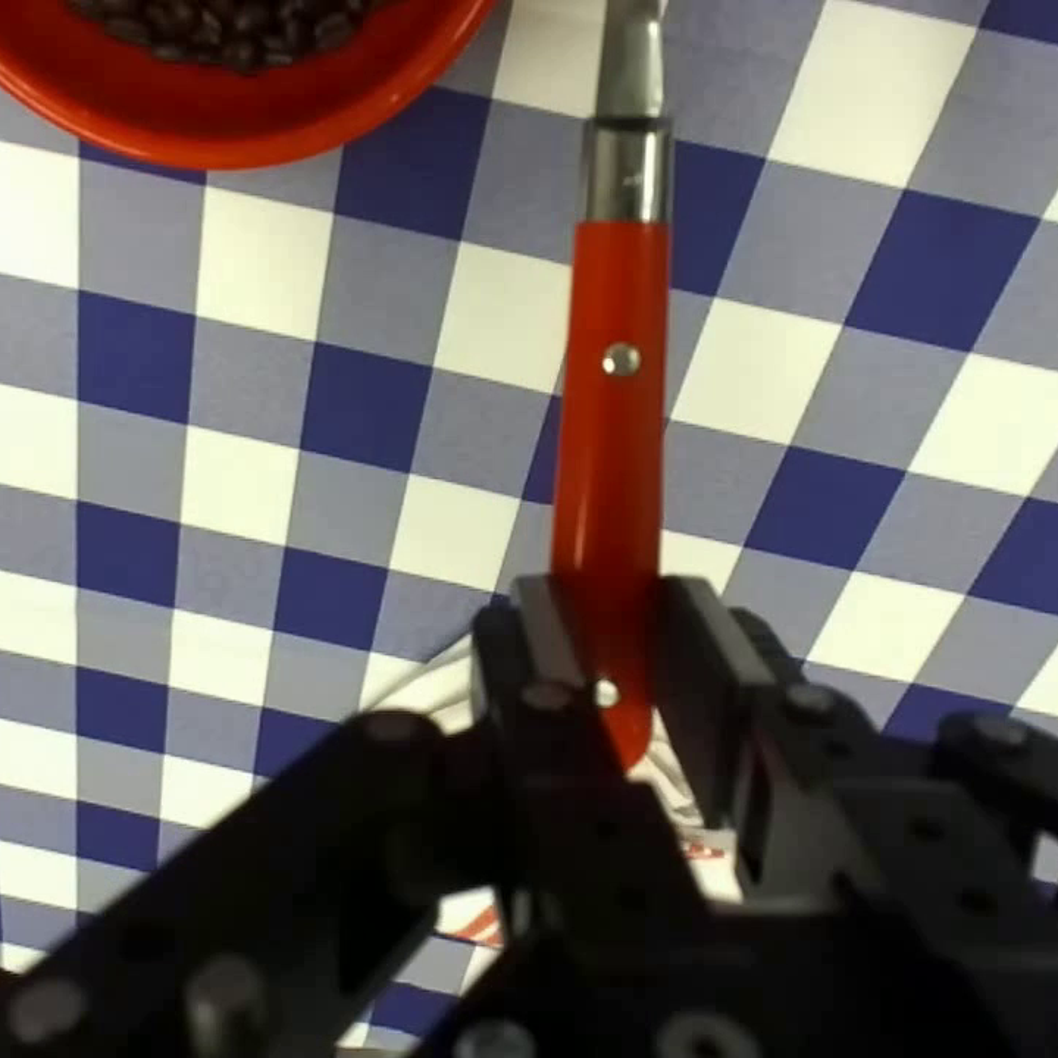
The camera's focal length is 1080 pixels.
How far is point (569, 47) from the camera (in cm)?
30.0
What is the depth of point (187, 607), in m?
0.435
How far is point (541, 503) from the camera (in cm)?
38.6
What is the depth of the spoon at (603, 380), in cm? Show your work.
True size: about 1.5 cm
Opposite edges: (563, 379), (664, 384)
Size in the image = sqrt((664 - 563)^2 + (384 - 379)^2) = 101 px
Distance = focal length * true size / size in the image = 1080 * 1.5 / 101 = 16.0 cm
